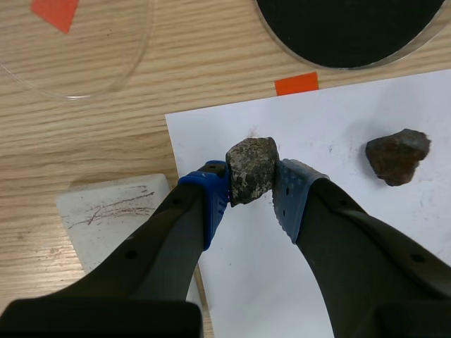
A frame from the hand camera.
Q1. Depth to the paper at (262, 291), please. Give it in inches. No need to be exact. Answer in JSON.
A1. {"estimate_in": 7}

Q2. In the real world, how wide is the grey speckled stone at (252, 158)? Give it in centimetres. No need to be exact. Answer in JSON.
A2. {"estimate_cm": 2}

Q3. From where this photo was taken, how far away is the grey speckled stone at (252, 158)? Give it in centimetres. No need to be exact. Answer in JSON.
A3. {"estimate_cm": 13}

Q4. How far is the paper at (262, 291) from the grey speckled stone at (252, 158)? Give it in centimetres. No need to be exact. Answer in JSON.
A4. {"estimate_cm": 9}

